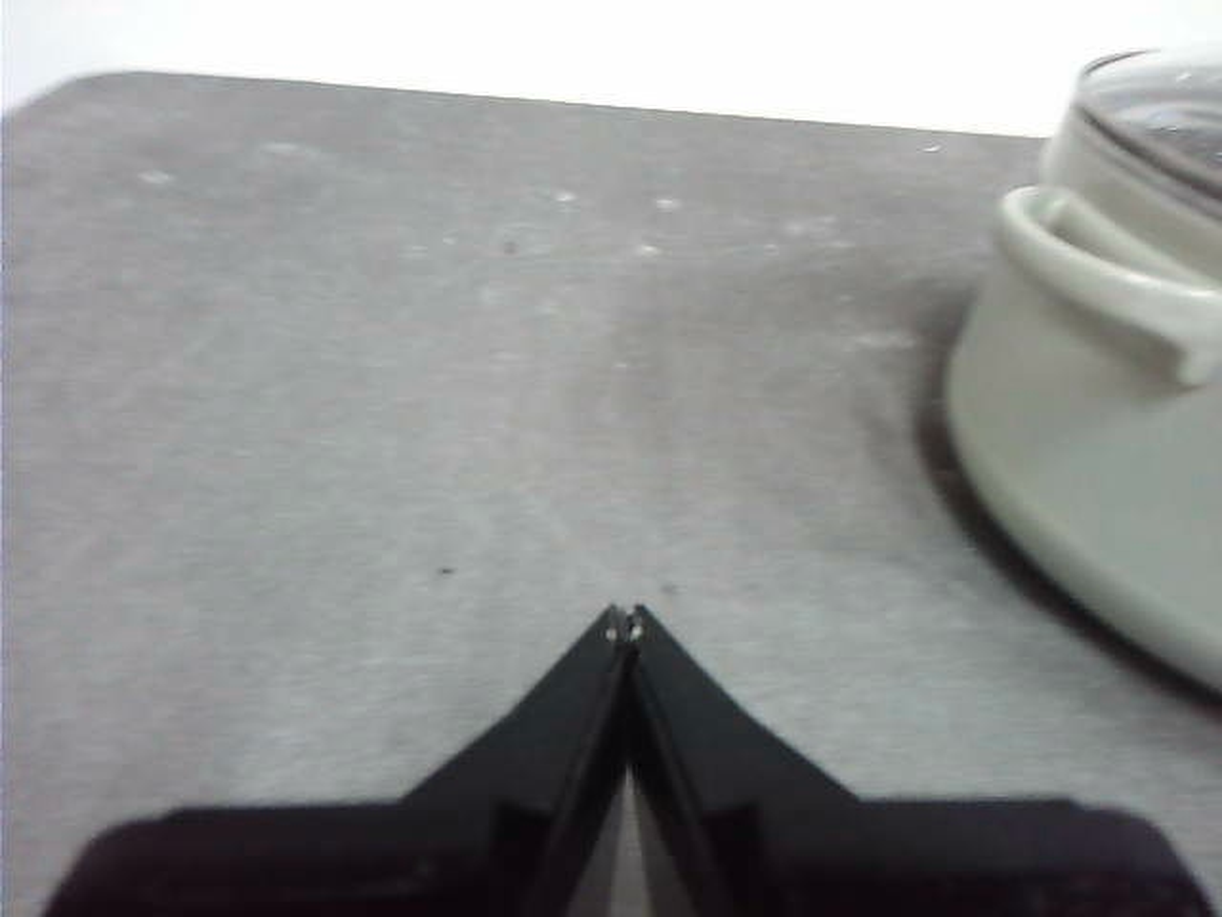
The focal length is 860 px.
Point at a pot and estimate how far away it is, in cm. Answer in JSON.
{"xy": [1098, 440], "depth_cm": 24.3}
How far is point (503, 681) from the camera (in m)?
0.247
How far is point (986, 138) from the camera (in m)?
0.694
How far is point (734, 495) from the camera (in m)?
0.321
